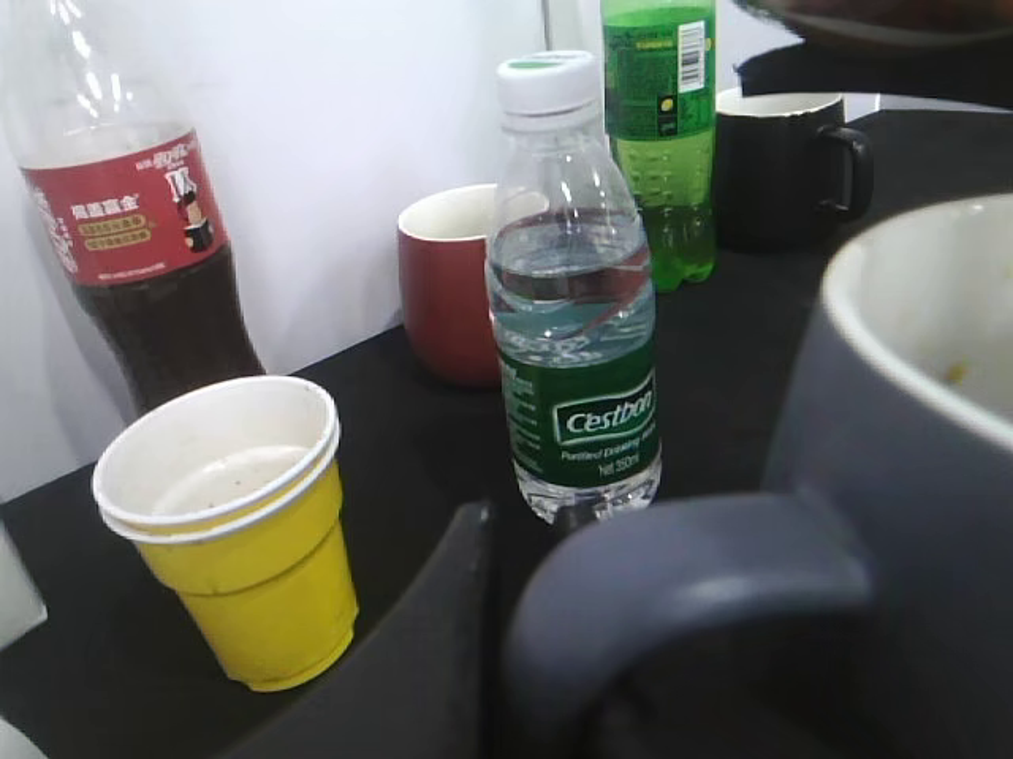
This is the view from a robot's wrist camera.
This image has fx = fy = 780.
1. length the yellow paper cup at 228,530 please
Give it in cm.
Approximately 9.6 centimeters
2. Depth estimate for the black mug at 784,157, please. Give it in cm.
Approximately 46.3 centimeters
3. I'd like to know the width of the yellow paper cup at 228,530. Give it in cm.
Approximately 5.8 centimeters
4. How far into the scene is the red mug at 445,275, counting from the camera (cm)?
Approximately 36.2 centimeters
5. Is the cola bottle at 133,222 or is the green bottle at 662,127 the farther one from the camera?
The green bottle
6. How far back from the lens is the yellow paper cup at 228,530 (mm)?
Approximately 208 millimeters
